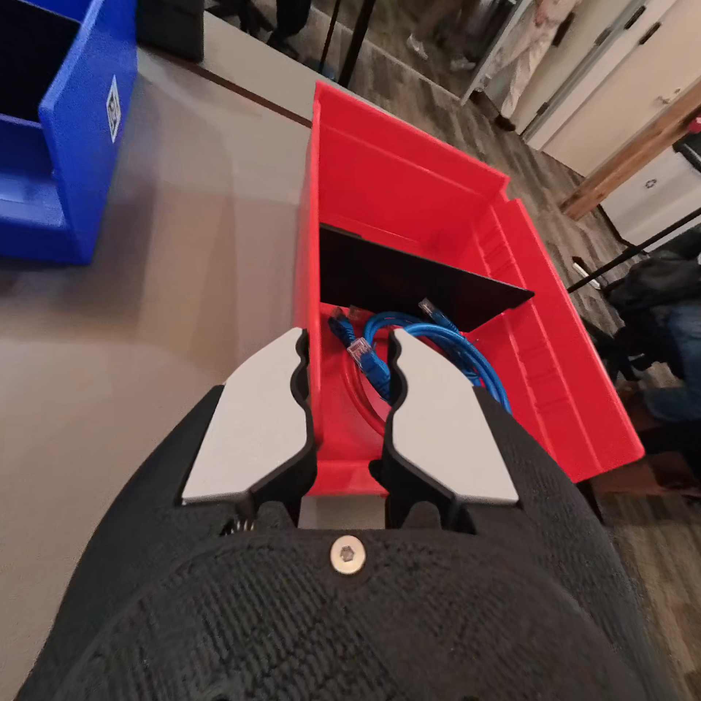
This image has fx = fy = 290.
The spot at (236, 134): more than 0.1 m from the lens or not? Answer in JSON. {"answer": true}
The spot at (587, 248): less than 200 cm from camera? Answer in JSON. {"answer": false}
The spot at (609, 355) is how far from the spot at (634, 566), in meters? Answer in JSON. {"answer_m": 1.018}
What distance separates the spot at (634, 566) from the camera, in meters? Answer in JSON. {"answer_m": 1.211}
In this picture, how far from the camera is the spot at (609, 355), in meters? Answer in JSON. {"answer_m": 1.665}
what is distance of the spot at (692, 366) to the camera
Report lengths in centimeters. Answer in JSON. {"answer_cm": 115.5}
